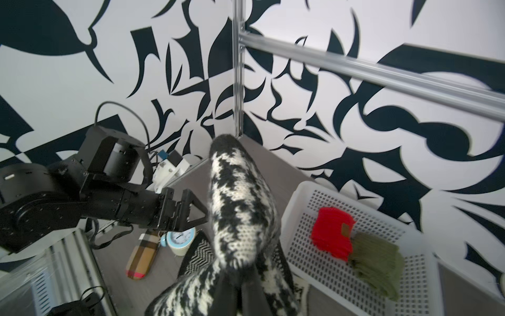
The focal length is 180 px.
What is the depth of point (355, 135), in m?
0.555
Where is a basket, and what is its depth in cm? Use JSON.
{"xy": [325, 271], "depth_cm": 49.1}
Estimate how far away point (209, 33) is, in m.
0.582
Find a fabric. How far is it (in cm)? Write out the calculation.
Pixel: (376, 259)
Edge pixels: (369, 283), (387, 241)
Size in the image = sqrt((387 - 369)^2 + (283 - 241)^2) = 46 px
Real size: about 11.3 cm
Depth = focal length * real size / size in the image = 180 * 11.3 / 46 = 44.2 cm
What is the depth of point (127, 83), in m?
0.489
